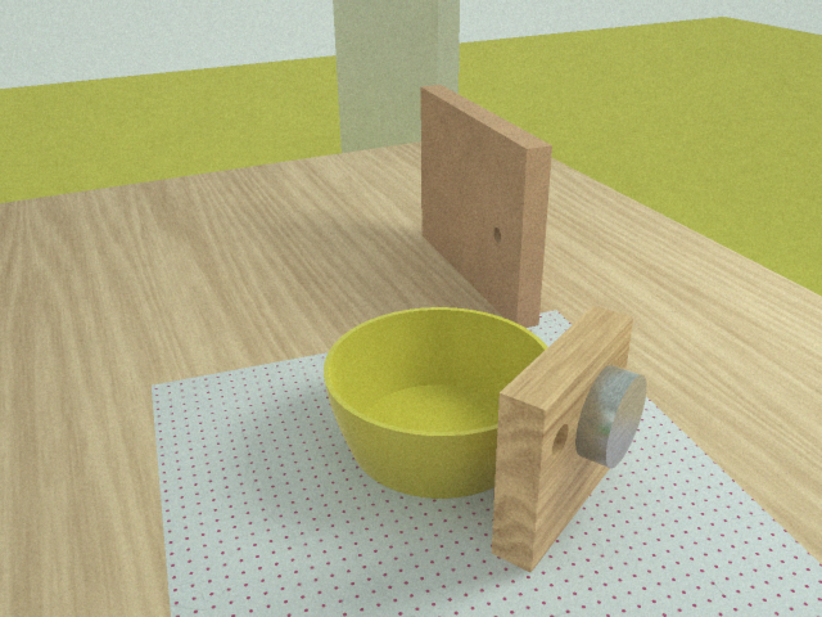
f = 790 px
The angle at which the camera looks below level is 29 degrees.
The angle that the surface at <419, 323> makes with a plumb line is 8 degrees.
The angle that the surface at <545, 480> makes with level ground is 90 degrees.
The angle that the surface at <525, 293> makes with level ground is 90 degrees.
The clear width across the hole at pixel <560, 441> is 1.8 cm.
